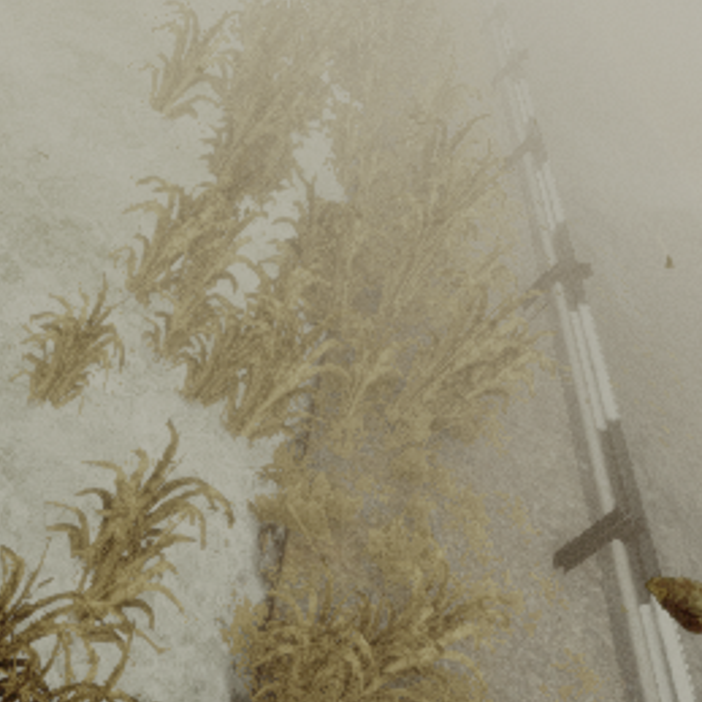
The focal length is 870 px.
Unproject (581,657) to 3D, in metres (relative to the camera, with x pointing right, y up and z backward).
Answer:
(2.05, -2.78, -8.42)

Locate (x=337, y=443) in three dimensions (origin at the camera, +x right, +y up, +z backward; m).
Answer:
(-0.18, -0.87, -8.56)

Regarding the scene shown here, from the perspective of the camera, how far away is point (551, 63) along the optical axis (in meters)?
27.5

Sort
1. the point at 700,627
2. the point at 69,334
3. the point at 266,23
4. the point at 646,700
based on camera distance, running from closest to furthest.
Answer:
the point at 700,627
the point at 69,334
the point at 646,700
the point at 266,23

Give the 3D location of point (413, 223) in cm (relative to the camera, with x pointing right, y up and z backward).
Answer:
(64, 146, -978)

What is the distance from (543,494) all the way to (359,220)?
3.67 meters

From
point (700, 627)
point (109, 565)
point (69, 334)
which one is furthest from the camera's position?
point (69, 334)

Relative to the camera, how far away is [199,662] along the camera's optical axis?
637 cm

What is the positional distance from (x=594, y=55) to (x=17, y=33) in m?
27.9

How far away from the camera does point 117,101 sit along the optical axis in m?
11.5

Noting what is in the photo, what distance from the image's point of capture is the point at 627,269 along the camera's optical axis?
17.0m

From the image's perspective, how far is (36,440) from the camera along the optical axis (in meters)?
6.84

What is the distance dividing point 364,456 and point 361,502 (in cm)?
67

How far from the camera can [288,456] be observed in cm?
779

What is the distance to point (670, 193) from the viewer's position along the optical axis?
79.5 ft

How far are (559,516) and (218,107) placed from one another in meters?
7.04

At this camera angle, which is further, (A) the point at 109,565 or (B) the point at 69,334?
(B) the point at 69,334

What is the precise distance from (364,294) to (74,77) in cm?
491

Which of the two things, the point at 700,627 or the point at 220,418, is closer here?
the point at 700,627

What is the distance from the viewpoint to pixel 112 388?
7768 mm

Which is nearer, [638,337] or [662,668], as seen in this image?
[662,668]

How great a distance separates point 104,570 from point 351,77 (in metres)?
12.2

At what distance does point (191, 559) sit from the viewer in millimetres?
6998
